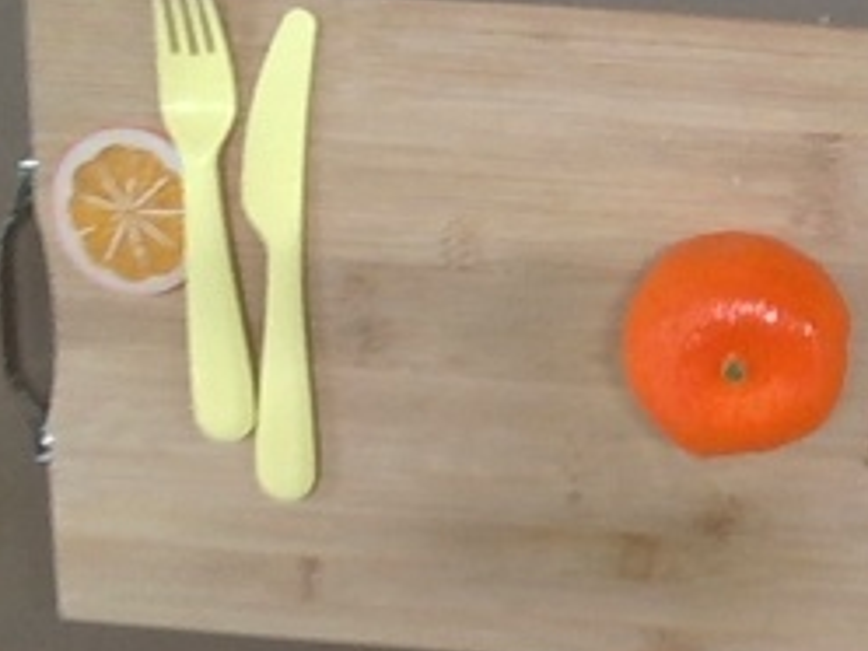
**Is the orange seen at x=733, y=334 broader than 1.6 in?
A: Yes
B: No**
A: Yes

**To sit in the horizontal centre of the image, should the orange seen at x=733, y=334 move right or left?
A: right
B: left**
B: left

